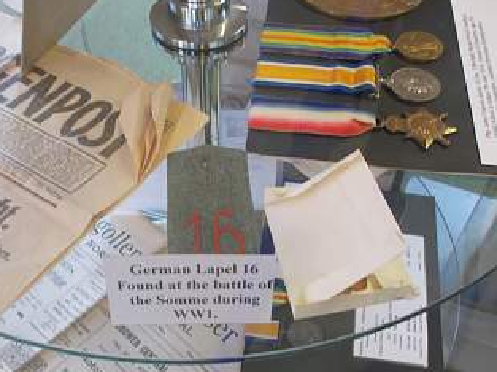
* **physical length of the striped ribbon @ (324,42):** 10.3 cm
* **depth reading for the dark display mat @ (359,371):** 81.6 cm
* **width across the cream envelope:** 7.9 cm
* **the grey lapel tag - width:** 5.9 cm
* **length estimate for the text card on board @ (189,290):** 10.5 cm
